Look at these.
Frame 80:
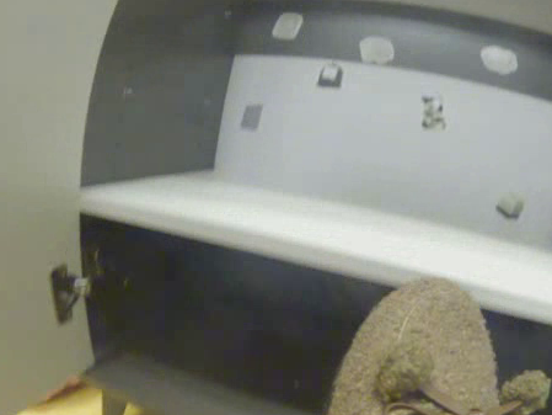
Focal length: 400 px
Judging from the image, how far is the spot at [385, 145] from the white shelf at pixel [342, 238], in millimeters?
~255 mm
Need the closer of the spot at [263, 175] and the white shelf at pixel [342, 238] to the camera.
The white shelf at pixel [342, 238]
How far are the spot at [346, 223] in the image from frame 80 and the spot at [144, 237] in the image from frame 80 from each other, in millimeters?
~226 mm
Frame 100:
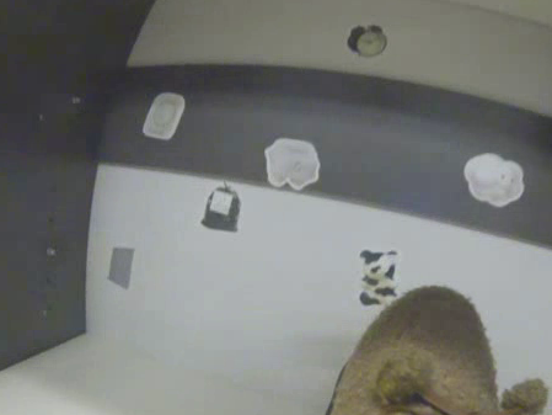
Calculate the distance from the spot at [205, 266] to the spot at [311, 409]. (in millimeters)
~170 mm
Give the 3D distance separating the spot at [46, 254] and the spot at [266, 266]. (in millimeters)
~206 mm
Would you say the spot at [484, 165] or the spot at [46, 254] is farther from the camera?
The spot at [46, 254]
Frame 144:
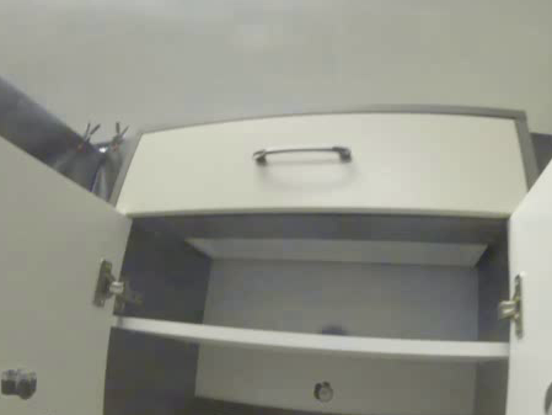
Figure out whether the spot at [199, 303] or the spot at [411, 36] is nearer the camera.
The spot at [199, 303]
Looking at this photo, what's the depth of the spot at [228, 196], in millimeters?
~461 mm
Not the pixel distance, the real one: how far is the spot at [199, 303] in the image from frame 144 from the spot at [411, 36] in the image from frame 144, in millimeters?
~1339 mm
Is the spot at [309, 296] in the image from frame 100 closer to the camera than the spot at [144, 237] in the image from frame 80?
Yes
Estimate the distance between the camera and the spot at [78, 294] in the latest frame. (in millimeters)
~397 mm
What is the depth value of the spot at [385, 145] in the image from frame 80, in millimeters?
~495 mm
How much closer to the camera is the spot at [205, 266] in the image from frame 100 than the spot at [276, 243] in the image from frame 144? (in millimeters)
244 mm
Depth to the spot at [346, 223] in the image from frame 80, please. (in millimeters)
~355 mm
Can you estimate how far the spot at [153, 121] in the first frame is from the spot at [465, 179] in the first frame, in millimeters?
~383 mm
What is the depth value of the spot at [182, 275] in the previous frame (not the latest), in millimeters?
~342 mm
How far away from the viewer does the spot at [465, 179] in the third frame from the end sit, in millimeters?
~464 mm
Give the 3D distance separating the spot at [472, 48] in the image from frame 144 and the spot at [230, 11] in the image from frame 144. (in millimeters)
~936 mm
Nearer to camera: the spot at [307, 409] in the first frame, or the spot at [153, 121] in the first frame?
The spot at [307, 409] in the first frame
